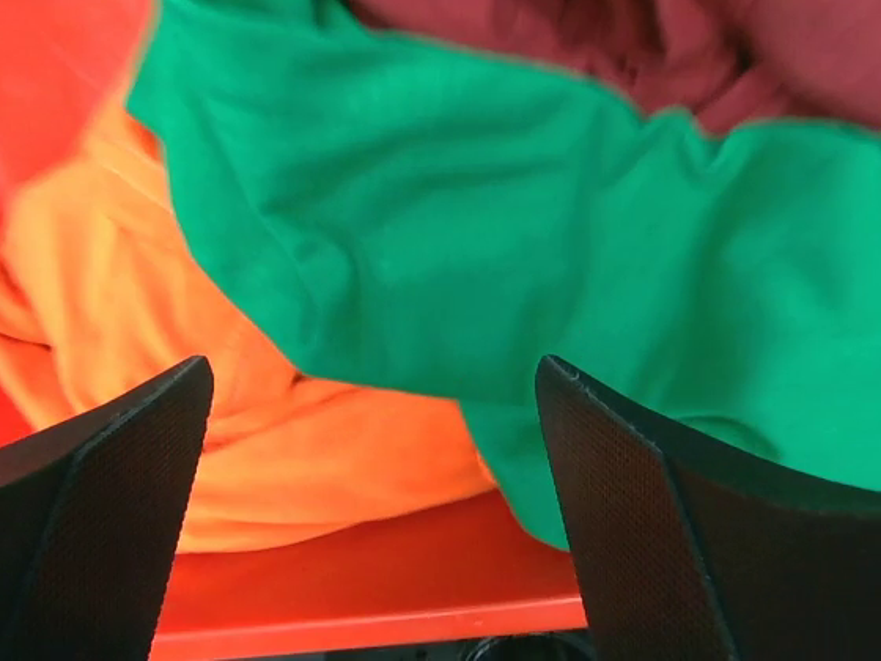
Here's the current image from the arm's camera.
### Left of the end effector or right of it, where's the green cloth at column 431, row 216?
Right

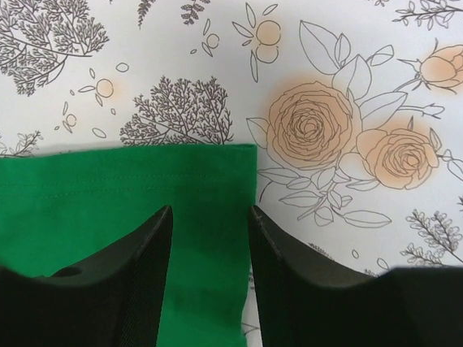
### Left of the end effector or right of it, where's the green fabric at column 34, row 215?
Left

